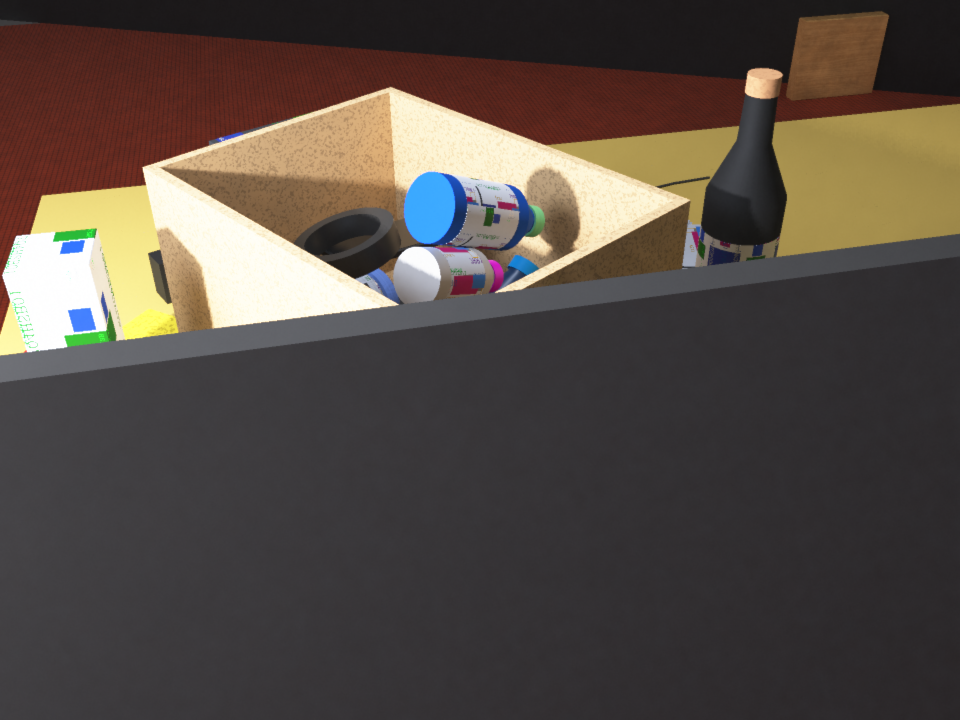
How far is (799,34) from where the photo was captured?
3859 millimetres

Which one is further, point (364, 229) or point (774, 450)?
point (364, 229)

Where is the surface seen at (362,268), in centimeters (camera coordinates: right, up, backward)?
(-10.7, 8.4, -90.6)

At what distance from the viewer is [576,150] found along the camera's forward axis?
4.900ft

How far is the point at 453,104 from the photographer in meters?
3.982

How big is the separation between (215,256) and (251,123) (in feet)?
10.259

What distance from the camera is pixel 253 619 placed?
0.494 m

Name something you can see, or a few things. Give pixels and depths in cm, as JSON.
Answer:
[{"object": "bottle", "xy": [469, 212], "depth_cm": 83.4}]

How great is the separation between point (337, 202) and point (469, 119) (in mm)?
181

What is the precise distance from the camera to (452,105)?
3973 mm

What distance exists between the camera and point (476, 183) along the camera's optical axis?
854 millimetres

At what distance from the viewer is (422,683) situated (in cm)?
55.2

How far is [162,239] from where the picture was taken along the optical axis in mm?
955

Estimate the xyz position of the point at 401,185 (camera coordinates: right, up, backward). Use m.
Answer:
(-0.090, 0.199, -1.132)

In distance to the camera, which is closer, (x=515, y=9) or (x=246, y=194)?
(x=246, y=194)

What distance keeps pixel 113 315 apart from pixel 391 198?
0.377 metres

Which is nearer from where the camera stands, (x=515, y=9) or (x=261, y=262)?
(x=261, y=262)

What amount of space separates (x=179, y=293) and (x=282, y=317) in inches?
7.67
